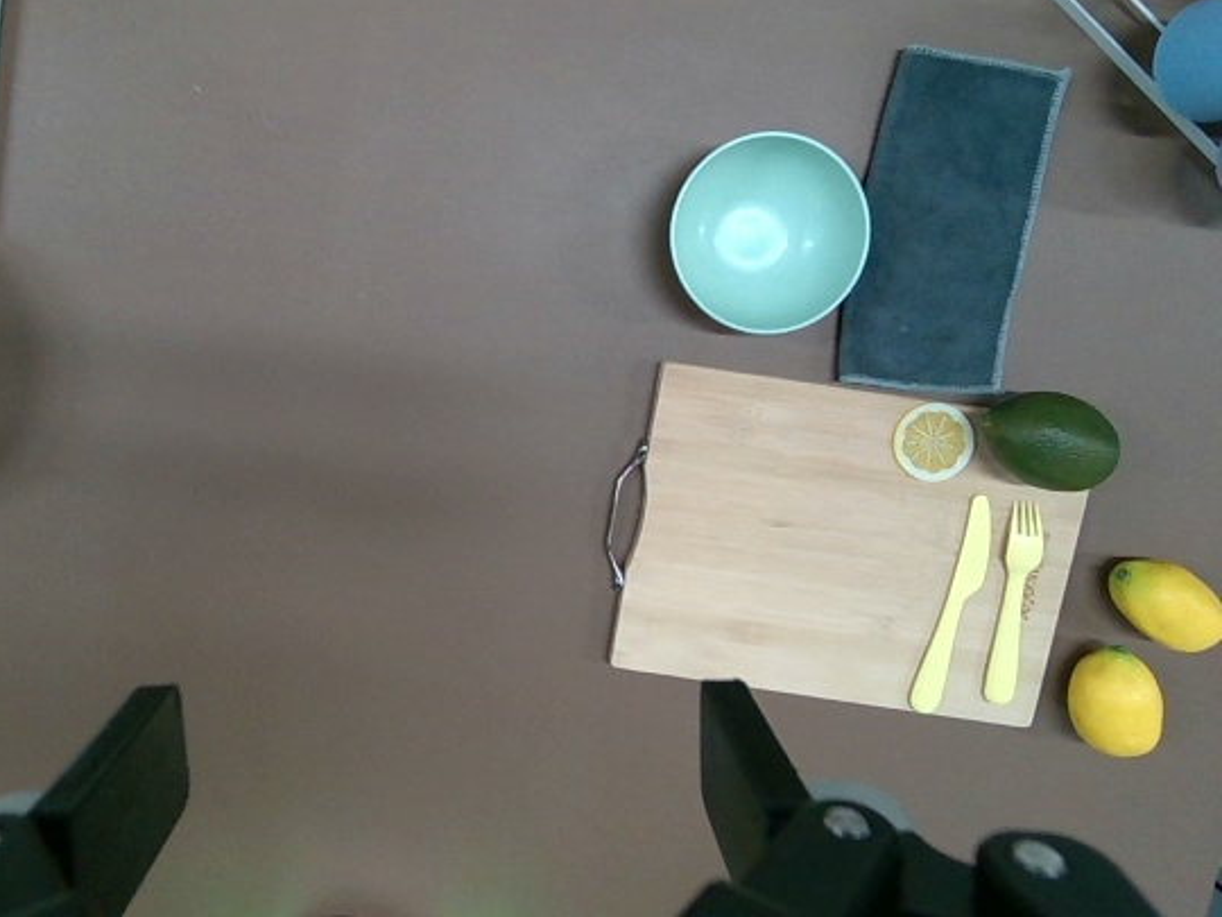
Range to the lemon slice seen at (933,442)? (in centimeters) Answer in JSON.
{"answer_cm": 63.4}
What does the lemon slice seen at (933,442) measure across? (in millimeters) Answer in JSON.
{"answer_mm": 59}
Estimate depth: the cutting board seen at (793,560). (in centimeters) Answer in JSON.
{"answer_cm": 64.9}
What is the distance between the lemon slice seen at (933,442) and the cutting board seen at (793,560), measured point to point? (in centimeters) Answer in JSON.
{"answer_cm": 13.3}
